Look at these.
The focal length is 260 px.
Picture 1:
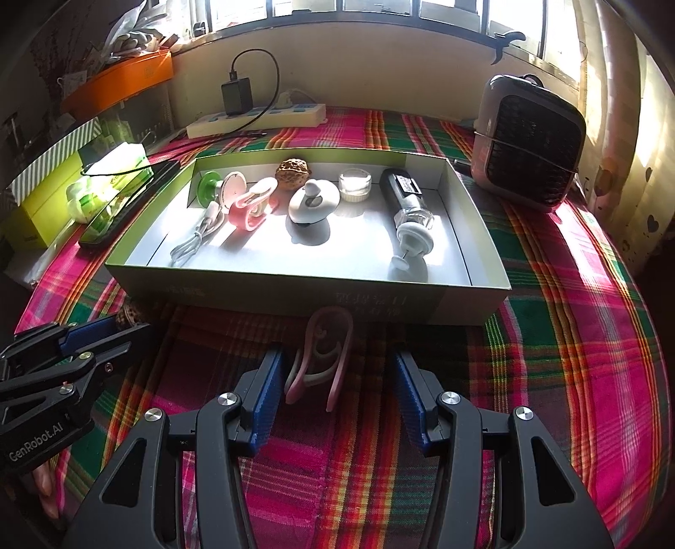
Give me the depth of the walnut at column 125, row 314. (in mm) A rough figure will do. 110 millimetres
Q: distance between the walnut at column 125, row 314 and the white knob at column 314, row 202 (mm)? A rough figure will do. 142 millimetres
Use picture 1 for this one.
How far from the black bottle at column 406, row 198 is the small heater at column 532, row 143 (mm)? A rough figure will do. 148 millimetres
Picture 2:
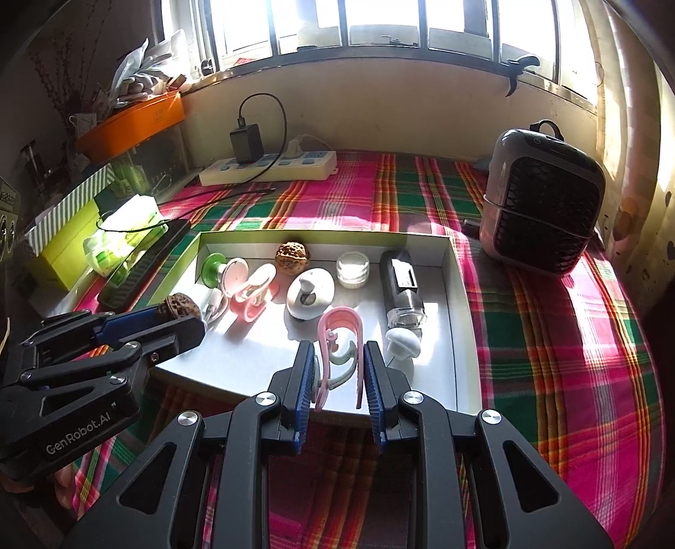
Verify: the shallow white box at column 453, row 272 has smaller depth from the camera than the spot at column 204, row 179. yes
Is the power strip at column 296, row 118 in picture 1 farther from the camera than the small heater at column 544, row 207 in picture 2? yes
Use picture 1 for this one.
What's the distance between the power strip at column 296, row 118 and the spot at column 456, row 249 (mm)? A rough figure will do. 317 millimetres
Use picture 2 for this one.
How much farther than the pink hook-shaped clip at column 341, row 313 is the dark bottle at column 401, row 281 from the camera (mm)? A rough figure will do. 64 millimetres
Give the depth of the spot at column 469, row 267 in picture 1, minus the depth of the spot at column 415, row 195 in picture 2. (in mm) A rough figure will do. -170 millimetres
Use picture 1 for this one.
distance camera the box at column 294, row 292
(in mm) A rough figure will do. 120 millimetres
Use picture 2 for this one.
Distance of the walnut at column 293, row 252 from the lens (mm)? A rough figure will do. 213 millimetres
